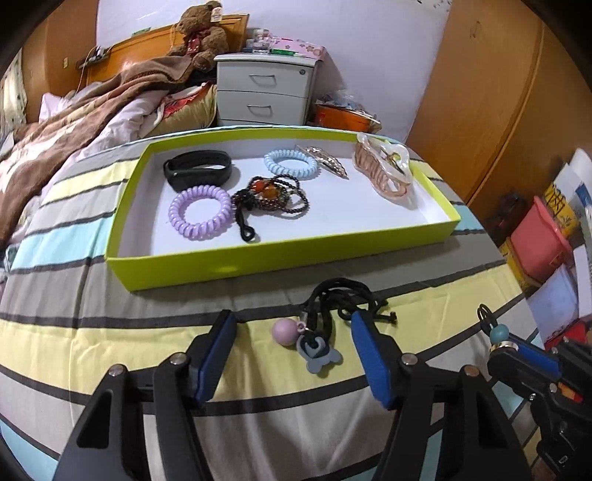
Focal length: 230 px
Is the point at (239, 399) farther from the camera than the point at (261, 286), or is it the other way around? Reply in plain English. The point at (261, 286) is further.
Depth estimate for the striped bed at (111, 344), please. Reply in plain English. 0.097 meters from the camera.
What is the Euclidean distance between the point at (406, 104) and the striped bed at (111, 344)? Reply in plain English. Close to 1.531 meters.
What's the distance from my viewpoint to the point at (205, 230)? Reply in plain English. It's about 0.149 meters away.
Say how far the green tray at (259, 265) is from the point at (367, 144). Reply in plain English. ~0.181 meters
